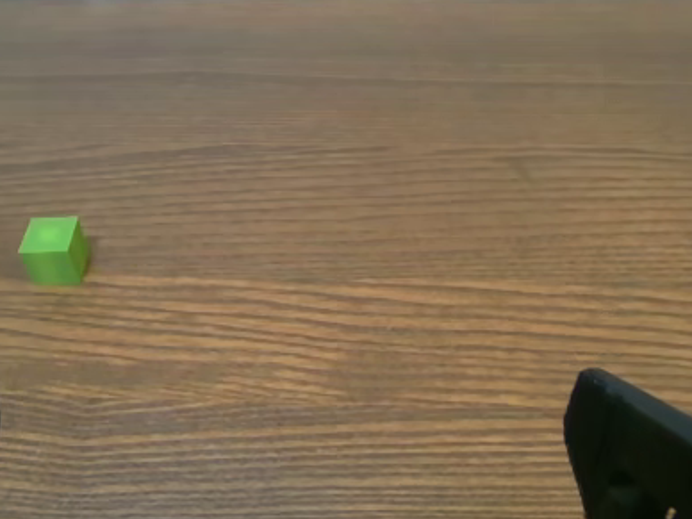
The small green plastic cube, left of the hand or right of it? Answer: left
How far away does the small green plastic cube sit from the point where this was shot? Roughly is fine. Don't use digits. Answer: thirty-one centimetres
